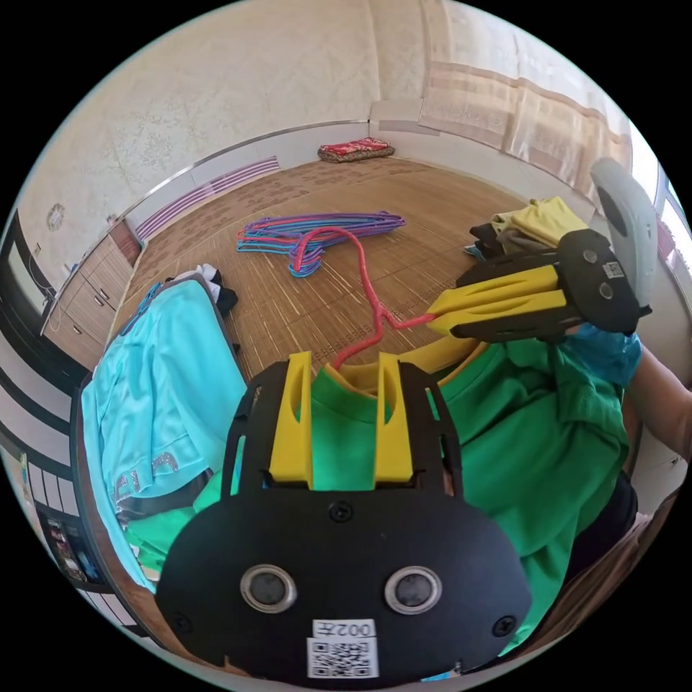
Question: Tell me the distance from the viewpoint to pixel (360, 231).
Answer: 52.8 cm.

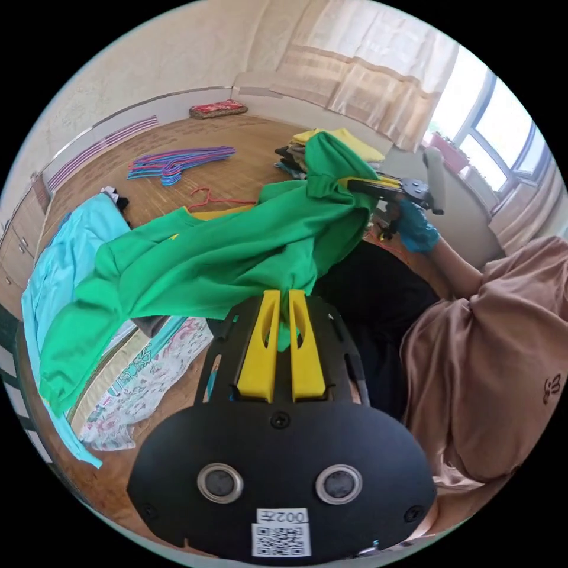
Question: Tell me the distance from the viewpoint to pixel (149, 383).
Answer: 32.9 cm.

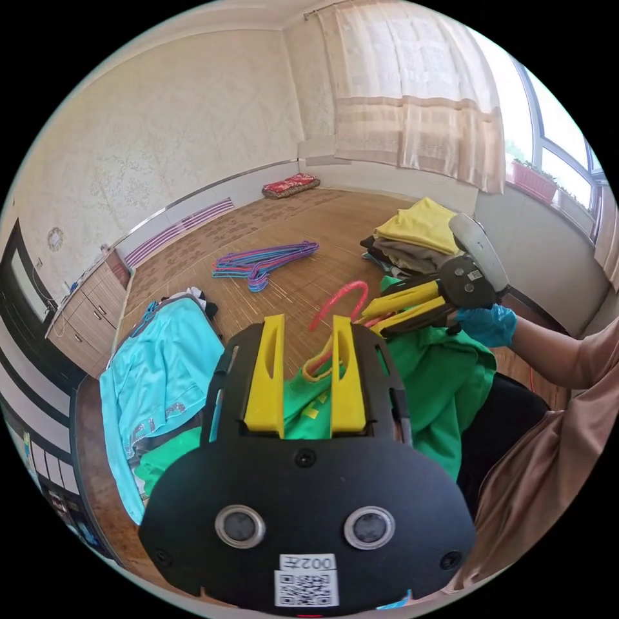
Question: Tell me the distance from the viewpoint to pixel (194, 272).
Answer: 97.3 cm.

